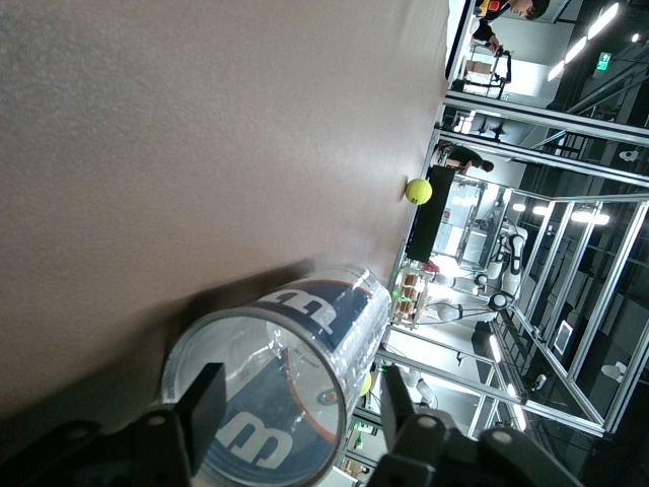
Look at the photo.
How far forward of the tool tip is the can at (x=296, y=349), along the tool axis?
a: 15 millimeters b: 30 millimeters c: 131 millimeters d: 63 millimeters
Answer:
d: 63 millimeters
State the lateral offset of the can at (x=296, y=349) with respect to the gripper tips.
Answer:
Left by 8 millimeters.
